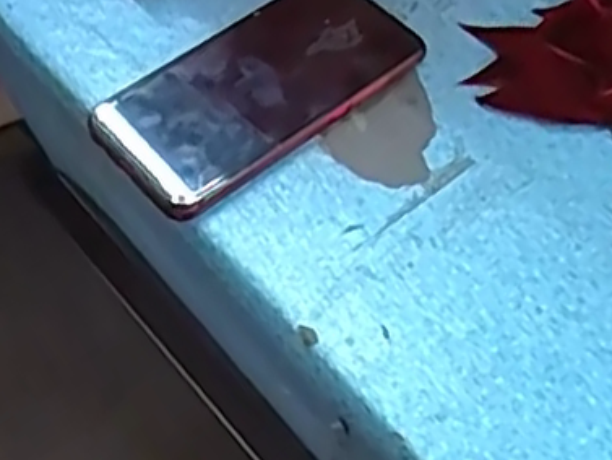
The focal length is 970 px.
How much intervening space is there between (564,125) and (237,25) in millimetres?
166

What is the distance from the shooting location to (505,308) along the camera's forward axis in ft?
1.345

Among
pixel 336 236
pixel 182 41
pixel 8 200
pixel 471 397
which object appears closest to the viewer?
pixel 471 397

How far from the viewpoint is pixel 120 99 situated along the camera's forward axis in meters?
0.450

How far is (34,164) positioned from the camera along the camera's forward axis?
3.939ft

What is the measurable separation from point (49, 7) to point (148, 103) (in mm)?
91

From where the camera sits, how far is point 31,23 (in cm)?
48.6

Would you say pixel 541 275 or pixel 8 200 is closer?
pixel 541 275

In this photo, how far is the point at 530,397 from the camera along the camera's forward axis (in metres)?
0.389

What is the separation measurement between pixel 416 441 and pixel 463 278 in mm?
76

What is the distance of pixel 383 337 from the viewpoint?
0.398 m

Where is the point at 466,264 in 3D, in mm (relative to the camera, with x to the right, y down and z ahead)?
(69, 14, 420)

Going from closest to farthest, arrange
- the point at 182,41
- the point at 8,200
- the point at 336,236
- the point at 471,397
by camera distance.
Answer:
1. the point at 471,397
2. the point at 336,236
3. the point at 182,41
4. the point at 8,200

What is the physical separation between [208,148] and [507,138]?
0.461 feet

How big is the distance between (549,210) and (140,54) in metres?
0.207

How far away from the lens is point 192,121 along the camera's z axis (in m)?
0.442

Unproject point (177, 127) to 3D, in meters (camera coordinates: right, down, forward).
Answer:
(-0.059, -0.047, 0.440)

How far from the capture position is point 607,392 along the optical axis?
1.283 feet

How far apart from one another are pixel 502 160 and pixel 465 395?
0.120m

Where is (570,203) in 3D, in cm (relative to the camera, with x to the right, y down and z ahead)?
(11.8, -1.2, 44.0)

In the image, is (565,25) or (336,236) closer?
(336,236)

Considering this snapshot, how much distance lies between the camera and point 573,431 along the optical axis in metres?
0.382

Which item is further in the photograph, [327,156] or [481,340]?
[327,156]
